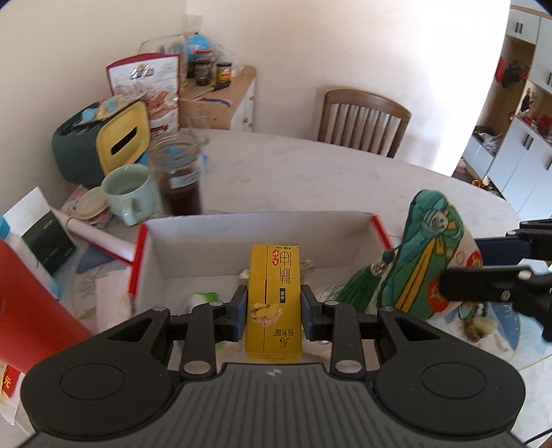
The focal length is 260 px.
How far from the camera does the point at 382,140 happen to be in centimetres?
117.6

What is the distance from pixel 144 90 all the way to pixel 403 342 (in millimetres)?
614

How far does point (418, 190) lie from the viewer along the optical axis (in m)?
0.55

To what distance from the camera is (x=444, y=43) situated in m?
0.80

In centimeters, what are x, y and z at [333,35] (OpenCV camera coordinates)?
(26.5, -86.5, 88.7)

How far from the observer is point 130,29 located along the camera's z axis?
1.668ft

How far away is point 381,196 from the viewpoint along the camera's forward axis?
0.51 m

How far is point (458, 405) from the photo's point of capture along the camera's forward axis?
0.04 metres

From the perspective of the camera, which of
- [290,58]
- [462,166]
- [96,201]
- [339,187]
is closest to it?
[96,201]

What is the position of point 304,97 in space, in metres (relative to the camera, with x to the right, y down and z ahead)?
(0.149, -0.638, 1.125)

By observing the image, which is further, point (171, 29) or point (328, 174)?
point (171, 29)

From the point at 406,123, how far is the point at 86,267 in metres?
1.32

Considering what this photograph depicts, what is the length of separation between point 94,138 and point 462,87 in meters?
1.56

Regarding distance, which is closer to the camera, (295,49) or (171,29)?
(171,29)

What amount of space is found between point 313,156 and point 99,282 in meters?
0.51

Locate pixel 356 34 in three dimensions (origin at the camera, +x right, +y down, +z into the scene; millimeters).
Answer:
(374, -874, 870)

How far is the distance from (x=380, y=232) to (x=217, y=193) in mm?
297

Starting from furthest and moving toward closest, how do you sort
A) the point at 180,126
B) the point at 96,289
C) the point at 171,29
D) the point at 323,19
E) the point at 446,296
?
the point at 323,19 → the point at 171,29 → the point at 180,126 → the point at 96,289 → the point at 446,296

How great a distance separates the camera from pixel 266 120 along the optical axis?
122.6 cm

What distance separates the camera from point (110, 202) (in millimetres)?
336

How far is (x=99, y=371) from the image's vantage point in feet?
0.16

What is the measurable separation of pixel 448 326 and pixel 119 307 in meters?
0.48

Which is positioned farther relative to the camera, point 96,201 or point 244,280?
point 96,201
